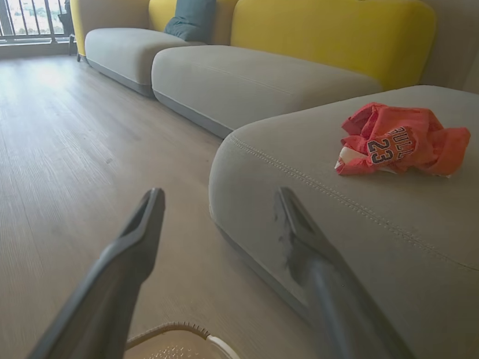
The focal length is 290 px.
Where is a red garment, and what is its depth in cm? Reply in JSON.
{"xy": [400, 137], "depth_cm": 41.5}
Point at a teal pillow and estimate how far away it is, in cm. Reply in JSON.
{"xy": [191, 22], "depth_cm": 183.4}
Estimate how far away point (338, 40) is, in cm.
132.0
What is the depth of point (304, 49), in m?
1.463
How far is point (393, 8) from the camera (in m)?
1.130
